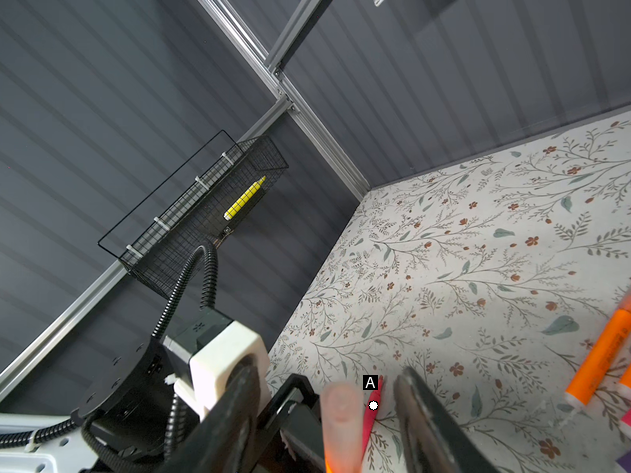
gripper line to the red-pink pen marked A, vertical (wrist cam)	down by 28 cm
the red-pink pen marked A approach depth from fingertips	16 cm
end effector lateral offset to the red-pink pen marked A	right by 6 cm
